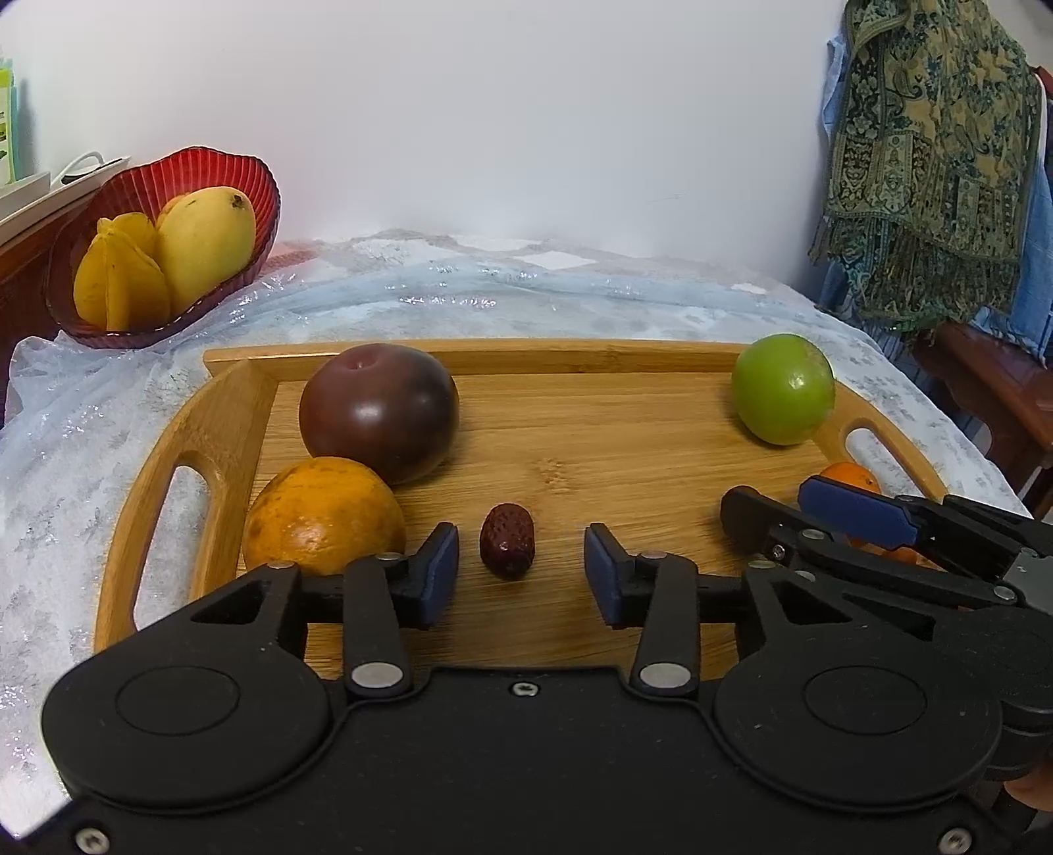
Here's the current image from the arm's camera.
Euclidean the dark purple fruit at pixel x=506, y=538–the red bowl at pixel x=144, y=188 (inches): 17.9
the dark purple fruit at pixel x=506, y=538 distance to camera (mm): 164
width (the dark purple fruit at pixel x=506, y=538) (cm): 1.9
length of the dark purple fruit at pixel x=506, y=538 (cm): 2.7
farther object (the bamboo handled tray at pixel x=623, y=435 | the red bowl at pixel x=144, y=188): red bowl
